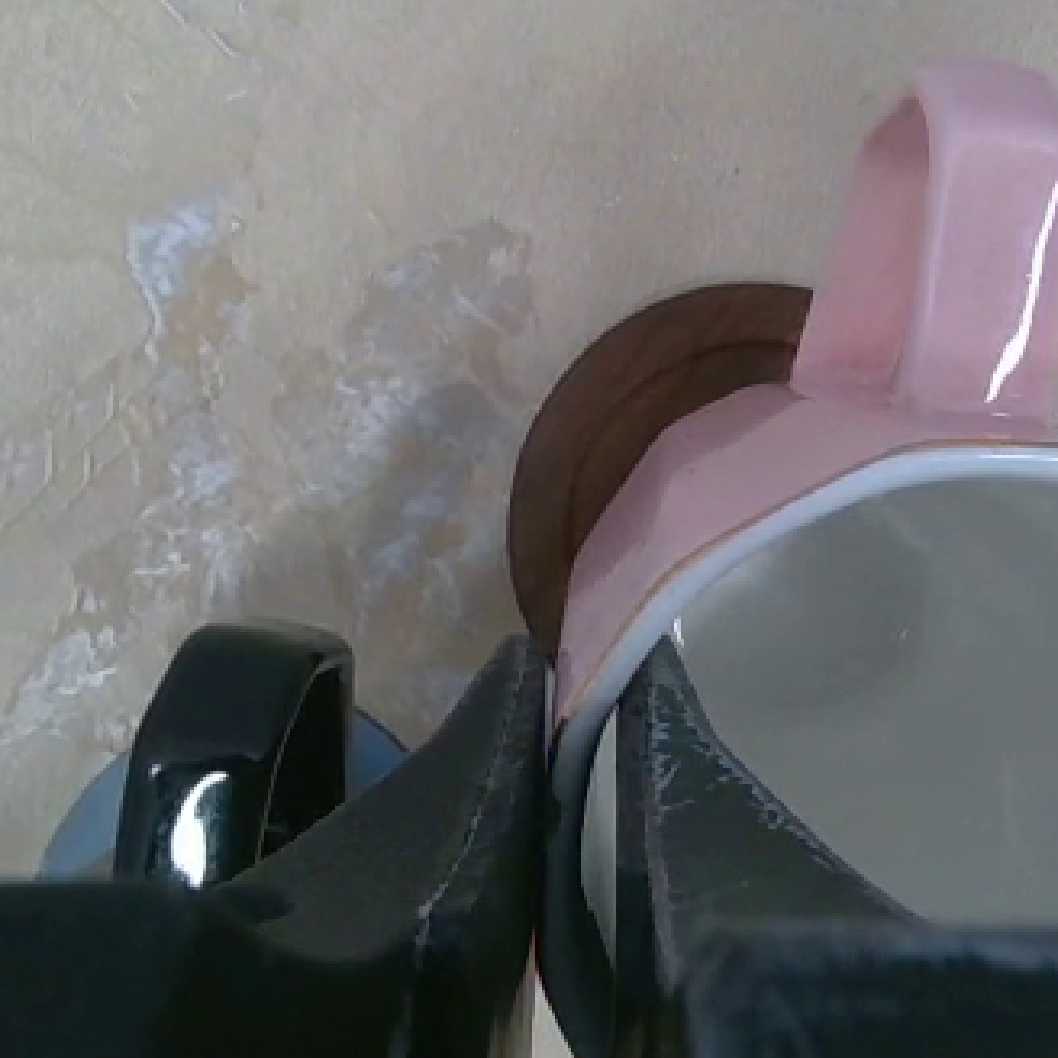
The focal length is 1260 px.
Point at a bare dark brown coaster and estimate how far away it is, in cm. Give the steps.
Location: (714, 343)
Edges: (511, 569), (753, 283)
Size in the image = sqrt((753 - 511)^2 + (569 - 283)^2) = 375 px
Real size ≈ 6.9 cm
Depth = focal length * real size / size in the image = 1260 * 6.9 / 375 = 23.2 cm
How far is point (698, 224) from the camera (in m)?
0.234
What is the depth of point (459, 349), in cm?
23.3
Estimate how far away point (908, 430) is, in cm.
12.2
